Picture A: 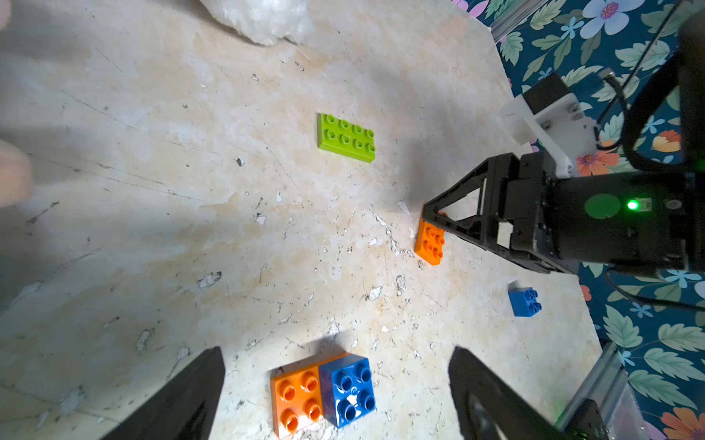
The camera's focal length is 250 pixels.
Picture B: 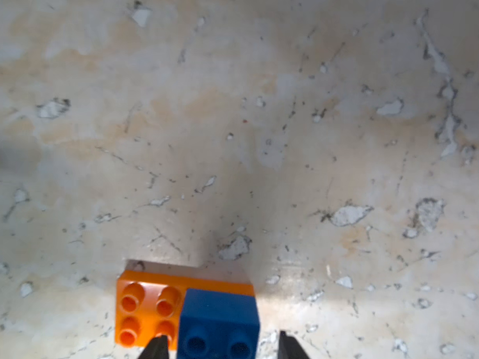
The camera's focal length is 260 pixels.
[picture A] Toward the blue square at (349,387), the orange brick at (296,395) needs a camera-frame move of 4 centimeters right, 1 centimeter up and 0 centimeters back.
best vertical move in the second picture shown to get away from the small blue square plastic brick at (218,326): down
